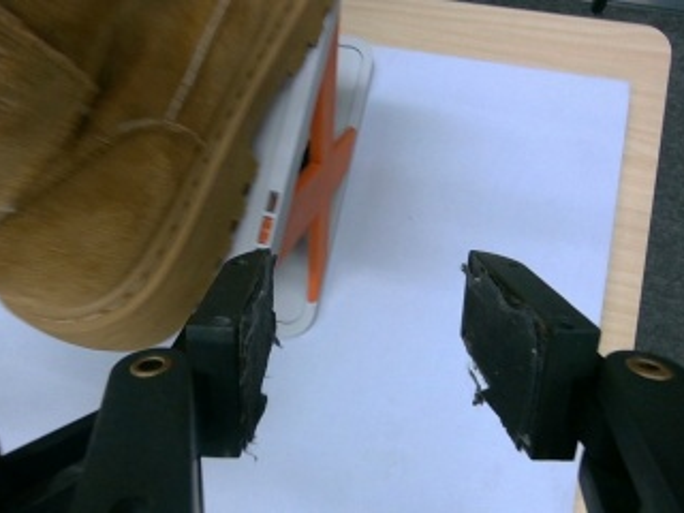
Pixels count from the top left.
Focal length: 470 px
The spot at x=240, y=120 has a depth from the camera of 7.3 inches.
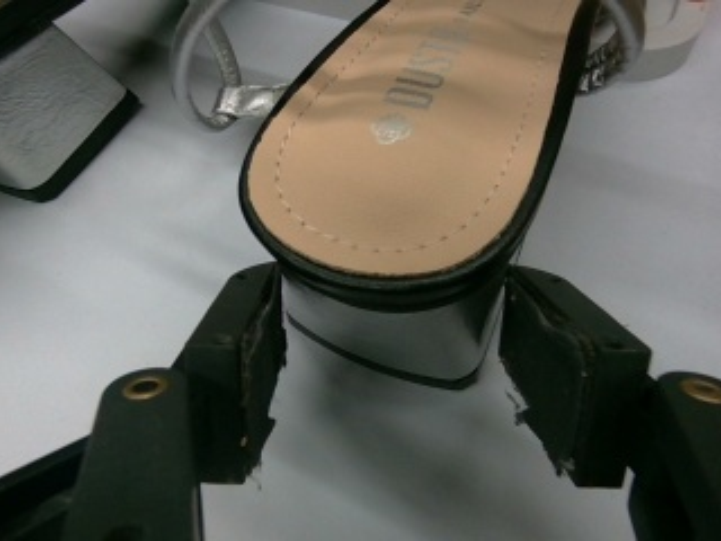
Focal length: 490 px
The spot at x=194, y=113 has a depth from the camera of 5.9 inches.
